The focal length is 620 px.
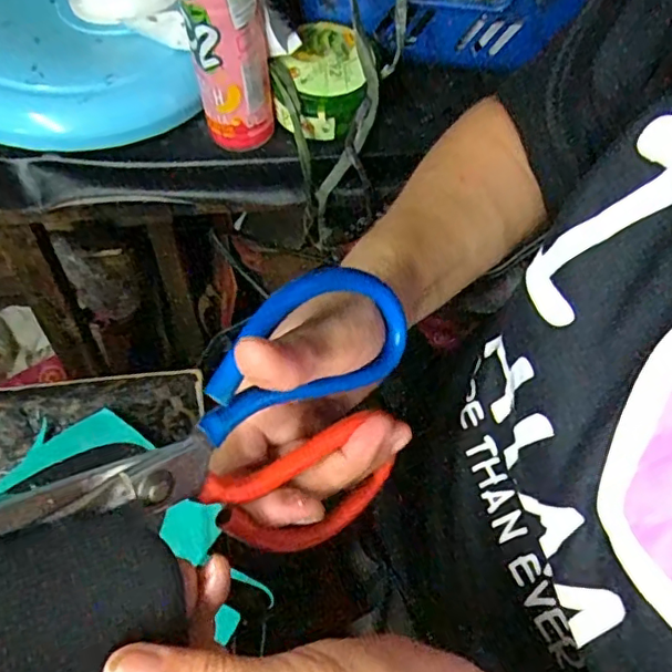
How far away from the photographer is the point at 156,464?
200 millimetres

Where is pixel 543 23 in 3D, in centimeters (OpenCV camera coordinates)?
(18.4, -27.7, 54.8)

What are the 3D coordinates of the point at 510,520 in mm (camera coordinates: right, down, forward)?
(86, 90, 300)

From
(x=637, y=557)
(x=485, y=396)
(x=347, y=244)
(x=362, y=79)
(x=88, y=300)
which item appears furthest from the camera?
(x=88, y=300)

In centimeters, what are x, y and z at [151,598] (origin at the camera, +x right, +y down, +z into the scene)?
(-5.7, 8.1, 19.0)

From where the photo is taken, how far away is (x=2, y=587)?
171 millimetres

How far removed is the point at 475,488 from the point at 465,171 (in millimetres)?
175

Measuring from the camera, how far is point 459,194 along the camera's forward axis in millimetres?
338

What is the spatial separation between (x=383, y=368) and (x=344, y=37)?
434 mm

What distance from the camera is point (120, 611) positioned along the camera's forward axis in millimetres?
184

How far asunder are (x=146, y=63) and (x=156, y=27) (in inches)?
1.28

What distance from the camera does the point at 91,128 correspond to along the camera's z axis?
55.1 centimetres

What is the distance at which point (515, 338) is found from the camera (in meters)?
0.274

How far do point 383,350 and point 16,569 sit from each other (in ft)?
0.490

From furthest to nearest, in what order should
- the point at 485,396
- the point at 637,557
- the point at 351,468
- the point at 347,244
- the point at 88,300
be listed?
the point at 88,300
the point at 347,244
the point at 485,396
the point at 351,468
the point at 637,557

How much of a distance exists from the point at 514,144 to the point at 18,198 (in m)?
0.471

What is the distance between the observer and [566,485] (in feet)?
0.806

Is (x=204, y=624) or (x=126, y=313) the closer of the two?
(x=204, y=624)

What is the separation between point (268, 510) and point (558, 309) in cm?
14.1

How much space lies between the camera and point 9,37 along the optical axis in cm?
56.0

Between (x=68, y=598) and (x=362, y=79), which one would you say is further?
(x=362, y=79)

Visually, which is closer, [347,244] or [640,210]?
[640,210]

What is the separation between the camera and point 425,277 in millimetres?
311
